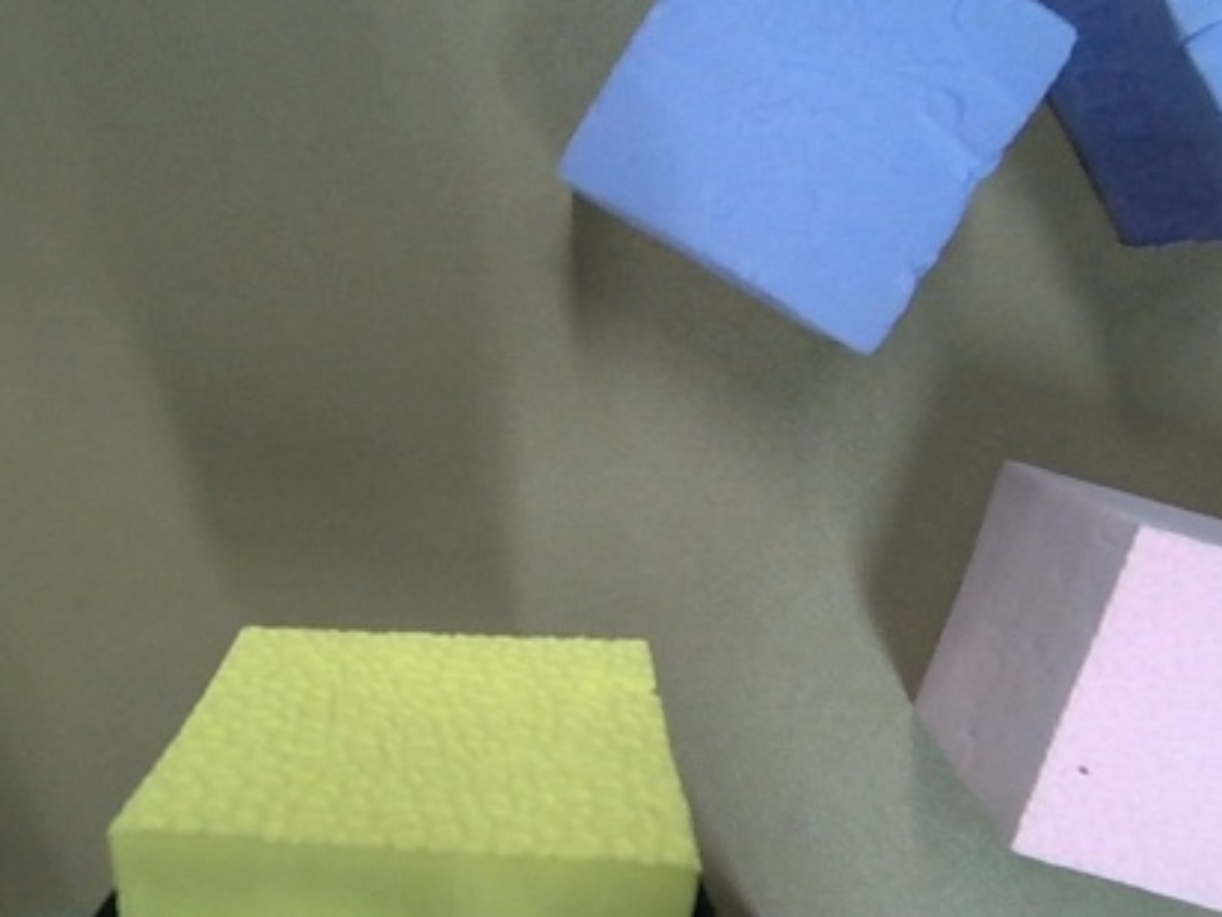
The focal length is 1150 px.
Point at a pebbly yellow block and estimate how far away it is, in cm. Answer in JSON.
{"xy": [407, 865], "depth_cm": 11.3}
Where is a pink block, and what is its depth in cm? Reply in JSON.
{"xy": [1184, 704], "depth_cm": 18.6}
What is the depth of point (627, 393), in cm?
24.9
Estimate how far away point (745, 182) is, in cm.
18.2
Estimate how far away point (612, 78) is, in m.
0.18
